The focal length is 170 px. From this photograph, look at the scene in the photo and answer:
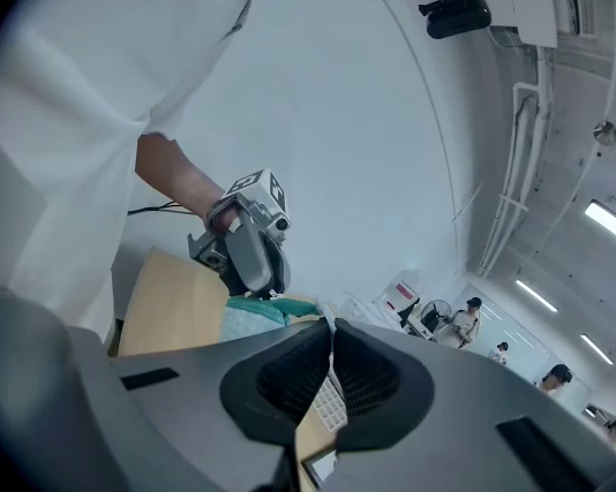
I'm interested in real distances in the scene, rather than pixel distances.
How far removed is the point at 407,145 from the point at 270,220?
3.407 ft

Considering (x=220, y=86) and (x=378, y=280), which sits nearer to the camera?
(x=220, y=86)

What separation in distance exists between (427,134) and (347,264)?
1.047m

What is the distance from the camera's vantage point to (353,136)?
2.292 ft

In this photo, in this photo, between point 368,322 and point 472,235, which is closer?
point 368,322

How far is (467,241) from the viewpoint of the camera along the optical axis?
243.9cm

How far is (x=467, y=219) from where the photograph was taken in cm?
188.3

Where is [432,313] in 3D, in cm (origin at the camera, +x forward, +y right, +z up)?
(361.4, 306.6, -178.5)

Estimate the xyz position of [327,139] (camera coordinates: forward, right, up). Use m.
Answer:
(0.670, 0.073, 0.456)

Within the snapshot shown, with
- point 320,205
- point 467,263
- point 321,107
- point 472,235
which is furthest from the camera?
point 467,263

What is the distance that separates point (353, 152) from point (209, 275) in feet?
2.644

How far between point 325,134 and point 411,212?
3.092 feet

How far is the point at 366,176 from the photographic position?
855 mm

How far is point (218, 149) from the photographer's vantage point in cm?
54.1

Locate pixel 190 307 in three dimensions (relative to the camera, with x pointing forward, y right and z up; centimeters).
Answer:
(43.8, -32.7, -17.1)

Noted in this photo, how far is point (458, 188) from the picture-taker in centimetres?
134.1

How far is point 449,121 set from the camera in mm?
834

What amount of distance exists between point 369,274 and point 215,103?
146.7cm

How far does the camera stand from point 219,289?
1.875 feet

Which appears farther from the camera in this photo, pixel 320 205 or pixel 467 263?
pixel 467 263

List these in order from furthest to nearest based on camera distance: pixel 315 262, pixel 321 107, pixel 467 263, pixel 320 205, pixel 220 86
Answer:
pixel 467 263 > pixel 315 262 > pixel 320 205 > pixel 321 107 > pixel 220 86

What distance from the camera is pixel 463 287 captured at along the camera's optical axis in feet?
12.345

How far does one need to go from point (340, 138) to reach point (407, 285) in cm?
153.2
